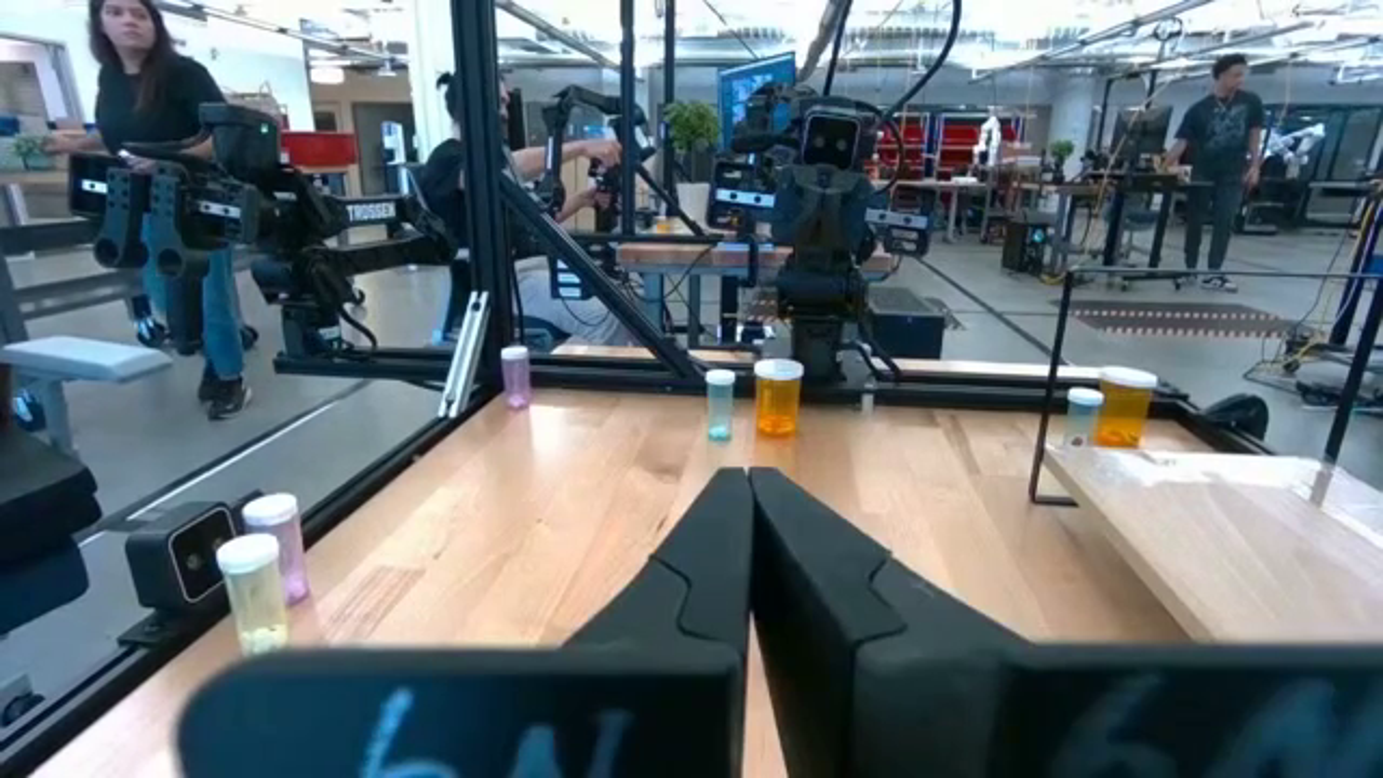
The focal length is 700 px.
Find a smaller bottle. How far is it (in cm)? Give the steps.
Position in the image: (271, 515)
Endpoints: (267, 495), (289, 603)
Size in pixels = sqrt((289 - 267)^2 + (603 - 495)^2) = 110 px
Real size: about 6.5 cm
Distance from the camera = focal length * real size / size in pixels = 700 * 6.5 / 110 = 41.4 cm
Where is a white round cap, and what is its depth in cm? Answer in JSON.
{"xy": [1120, 377], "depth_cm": 63.5}
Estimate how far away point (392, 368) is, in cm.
86.9
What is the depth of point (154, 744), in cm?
30.6
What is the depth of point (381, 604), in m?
0.41
